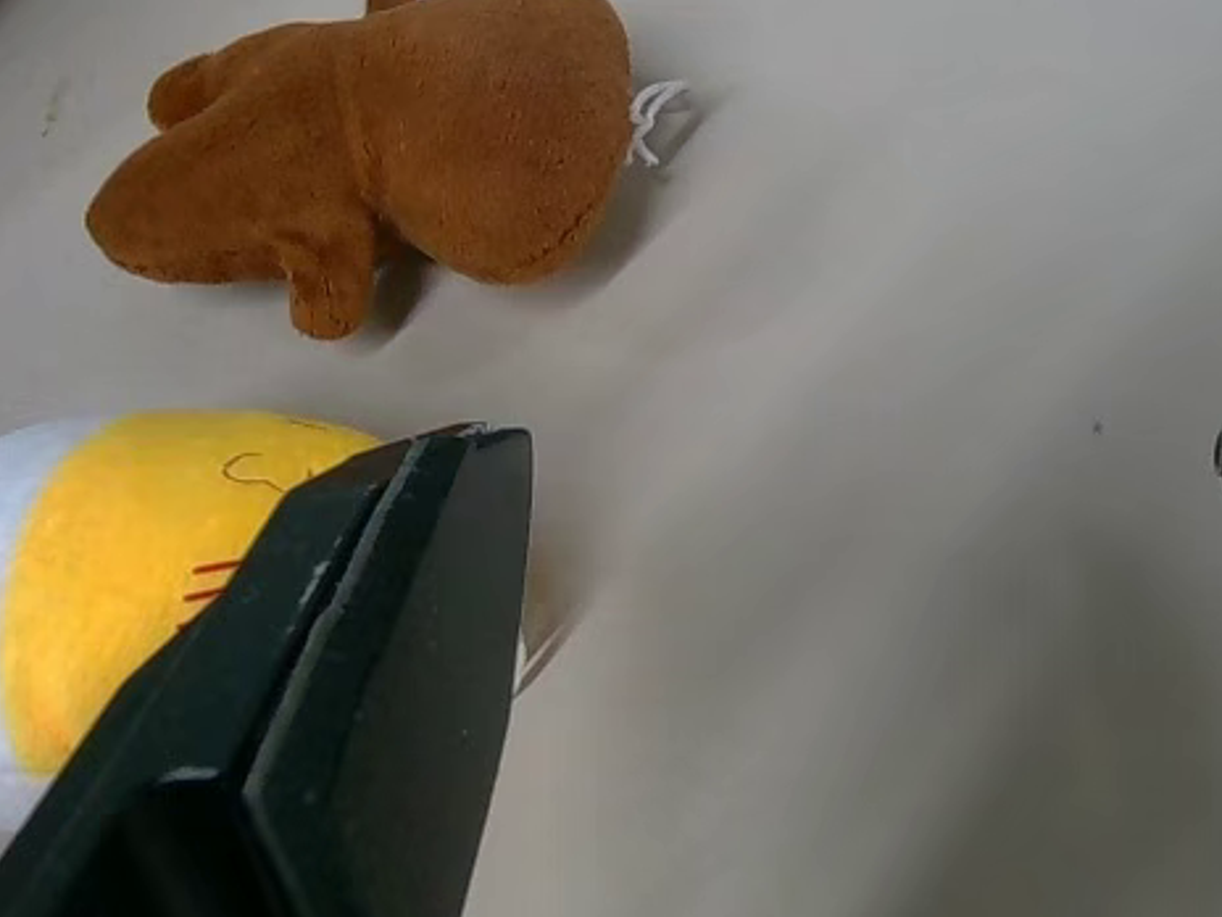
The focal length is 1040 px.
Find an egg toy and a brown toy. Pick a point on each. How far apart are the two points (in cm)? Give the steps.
Egg toy: pixel (88, 588), depth ≈ 13.5 cm
Brown toy: pixel (383, 130), depth ≈ 18.7 cm
Offset in the image plane ≈ 7.4 cm
Depth offset = 18.7 - 13.5 = 5.2 cm
Total distance = sqrt(offset in the image plane^2 + depth offset^2) = sqrt(7.4^2 + 5.2^2) = 9.0 cm
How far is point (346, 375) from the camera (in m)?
0.205
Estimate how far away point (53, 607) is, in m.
0.134
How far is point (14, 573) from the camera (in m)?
0.136
